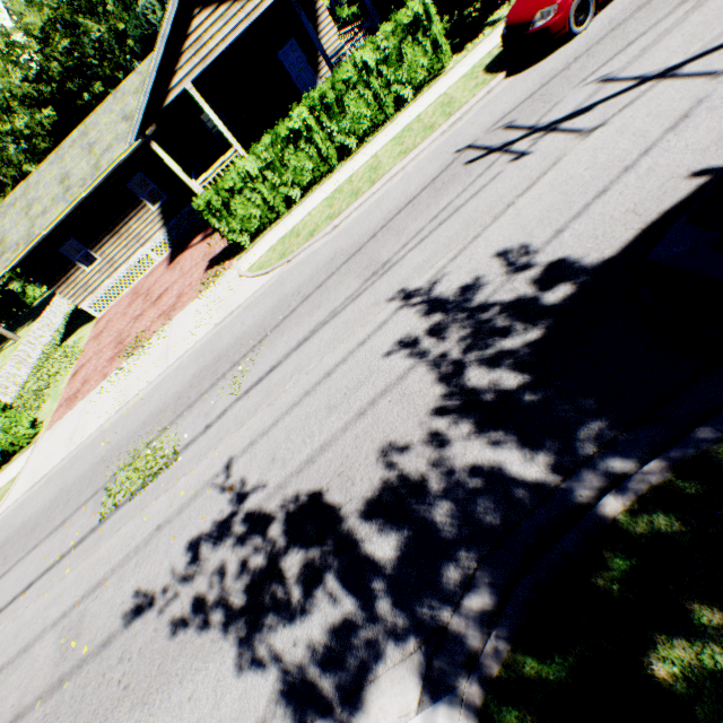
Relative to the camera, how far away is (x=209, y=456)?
6.93m

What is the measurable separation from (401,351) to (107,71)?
193 feet

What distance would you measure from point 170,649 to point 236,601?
1212 mm

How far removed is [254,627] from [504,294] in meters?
5.41

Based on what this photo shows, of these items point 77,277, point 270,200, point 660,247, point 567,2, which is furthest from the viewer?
point 77,277

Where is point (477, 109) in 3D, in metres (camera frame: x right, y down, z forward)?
(2.97, -6.47, 9.27)

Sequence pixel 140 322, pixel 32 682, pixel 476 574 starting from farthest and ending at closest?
pixel 140 322 > pixel 32 682 > pixel 476 574

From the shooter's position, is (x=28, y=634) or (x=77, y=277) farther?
(x=77, y=277)

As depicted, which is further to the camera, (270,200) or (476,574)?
(270,200)

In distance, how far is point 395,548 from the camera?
13.0 feet

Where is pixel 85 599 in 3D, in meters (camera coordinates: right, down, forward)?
(-4.99, 4.30, 6.53)

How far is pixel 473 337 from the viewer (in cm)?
507

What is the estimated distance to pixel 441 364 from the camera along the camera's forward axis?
511 centimetres

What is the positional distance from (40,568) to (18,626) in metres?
1.13

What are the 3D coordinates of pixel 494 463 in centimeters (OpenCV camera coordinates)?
(144, 111, 393)

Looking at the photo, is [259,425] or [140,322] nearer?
[259,425]

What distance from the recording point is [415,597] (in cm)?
358

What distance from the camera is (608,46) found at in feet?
24.5

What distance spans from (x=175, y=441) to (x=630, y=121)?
33.9 feet

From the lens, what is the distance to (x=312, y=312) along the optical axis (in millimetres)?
7910

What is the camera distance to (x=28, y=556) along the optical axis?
8.70 m

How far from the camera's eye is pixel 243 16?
13.1 meters

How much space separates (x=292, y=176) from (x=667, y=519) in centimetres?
1283
